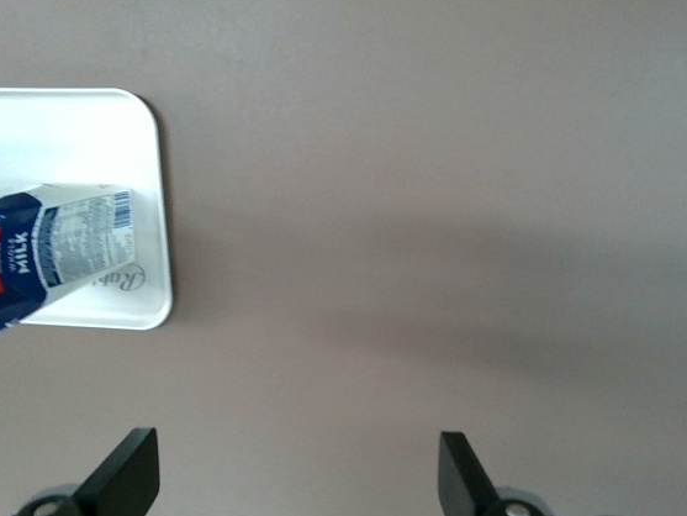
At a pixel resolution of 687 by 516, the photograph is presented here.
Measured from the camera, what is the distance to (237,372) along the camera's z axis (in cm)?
46.9

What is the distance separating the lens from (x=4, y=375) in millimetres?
495

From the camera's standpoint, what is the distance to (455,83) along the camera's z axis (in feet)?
1.253

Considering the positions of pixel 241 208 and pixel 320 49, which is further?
pixel 241 208

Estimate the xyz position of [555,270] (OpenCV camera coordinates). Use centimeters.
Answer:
(18.3, 1.1, 41.5)

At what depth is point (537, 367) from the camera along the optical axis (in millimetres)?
440

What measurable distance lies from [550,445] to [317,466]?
0.233 m

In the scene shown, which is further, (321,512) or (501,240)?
(321,512)

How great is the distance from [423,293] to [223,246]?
18.6cm

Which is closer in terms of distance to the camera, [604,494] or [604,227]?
[604,227]

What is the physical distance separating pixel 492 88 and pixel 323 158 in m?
0.146

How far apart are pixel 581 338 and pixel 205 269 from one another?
349 millimetres

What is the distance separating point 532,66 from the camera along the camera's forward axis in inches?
14.71

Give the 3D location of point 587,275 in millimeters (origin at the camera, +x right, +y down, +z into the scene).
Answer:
(211, 16, 414)

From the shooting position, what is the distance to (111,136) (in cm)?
41.5

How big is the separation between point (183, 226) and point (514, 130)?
0.975 ft

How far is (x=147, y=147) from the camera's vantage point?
41.4 cm

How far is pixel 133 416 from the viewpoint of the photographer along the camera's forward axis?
0.494m

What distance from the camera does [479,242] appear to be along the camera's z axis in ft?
1.358

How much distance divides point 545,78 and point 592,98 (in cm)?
4.0

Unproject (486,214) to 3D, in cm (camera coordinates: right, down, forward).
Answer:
(12.1, -3.7, 40.7)
